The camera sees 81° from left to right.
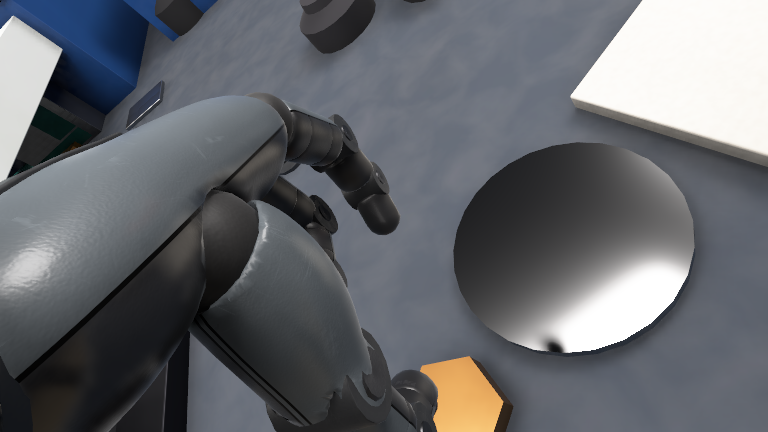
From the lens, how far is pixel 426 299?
0.344m

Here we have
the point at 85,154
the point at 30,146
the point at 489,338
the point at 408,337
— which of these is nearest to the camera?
the point at 85,154

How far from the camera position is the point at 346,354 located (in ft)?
0.322

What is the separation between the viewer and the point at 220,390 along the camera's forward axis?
16.53 inches

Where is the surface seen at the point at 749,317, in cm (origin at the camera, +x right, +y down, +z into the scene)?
(18.8, 5.2, 23.3)

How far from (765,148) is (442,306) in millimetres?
213

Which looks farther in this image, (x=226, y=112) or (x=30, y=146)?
(x=30, y=146)

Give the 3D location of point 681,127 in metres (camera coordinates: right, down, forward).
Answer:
(0.184, -0.055, 0.280)

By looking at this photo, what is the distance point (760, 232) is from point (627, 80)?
0.423ft

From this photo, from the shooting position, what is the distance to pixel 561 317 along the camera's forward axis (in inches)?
10.79

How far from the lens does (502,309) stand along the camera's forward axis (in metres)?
0.297

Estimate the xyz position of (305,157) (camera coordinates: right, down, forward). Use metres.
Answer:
(-0.027, -0.020, 0.154)

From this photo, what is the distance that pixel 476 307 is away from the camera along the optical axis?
12.10 inches

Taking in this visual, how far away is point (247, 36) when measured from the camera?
783 mm

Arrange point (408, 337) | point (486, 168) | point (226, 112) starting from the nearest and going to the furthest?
point (226, 112), point (408, 337), point (486, 168)

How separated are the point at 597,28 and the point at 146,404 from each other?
1.722 ft

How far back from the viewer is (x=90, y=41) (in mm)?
954

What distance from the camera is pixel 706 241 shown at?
26.0 centimetres

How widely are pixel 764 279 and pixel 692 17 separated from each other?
7.12 inches

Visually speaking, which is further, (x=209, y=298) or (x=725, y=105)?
(x=725, y=105)

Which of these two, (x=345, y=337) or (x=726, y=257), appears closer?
(x=345, y=337)

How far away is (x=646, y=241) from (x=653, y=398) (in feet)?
0.286

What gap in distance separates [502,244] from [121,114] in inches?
37.32
